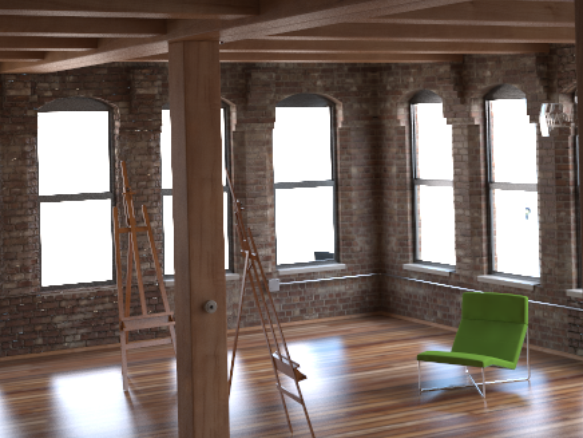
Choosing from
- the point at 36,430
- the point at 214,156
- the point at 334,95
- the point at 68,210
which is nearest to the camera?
the point at 214,156

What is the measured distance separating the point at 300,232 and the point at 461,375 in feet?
12.7

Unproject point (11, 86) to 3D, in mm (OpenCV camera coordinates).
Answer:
(-2989, -1414, 12596)

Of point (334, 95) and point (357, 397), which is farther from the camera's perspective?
point (334, 95)

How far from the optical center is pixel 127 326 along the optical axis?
11.5 metres

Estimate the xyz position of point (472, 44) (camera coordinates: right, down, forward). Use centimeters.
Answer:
(179, -172, 1161)

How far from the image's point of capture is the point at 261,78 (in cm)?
1404

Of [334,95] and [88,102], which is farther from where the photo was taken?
[334,95]

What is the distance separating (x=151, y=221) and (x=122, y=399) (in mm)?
3190

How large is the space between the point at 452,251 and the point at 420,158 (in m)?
1.27

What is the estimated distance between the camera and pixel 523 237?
13003 mm

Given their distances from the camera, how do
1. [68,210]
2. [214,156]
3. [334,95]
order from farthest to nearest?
[334,95] → [68,210] → [214,156]

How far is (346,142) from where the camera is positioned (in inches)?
589

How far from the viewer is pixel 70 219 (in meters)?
13.4

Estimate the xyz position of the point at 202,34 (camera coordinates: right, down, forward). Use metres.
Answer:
(-0.61, -1.26, 8.00)

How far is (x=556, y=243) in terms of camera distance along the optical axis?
12297 millimetres

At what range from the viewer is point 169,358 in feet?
42.1

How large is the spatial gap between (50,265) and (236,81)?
3.06 metres

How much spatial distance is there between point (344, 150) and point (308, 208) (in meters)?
0.86

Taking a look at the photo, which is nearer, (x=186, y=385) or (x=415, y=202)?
(x=186, y=385)

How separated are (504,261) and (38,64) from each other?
558 centimetres

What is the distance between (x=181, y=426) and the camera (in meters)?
8.97

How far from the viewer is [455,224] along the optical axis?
13.8 m
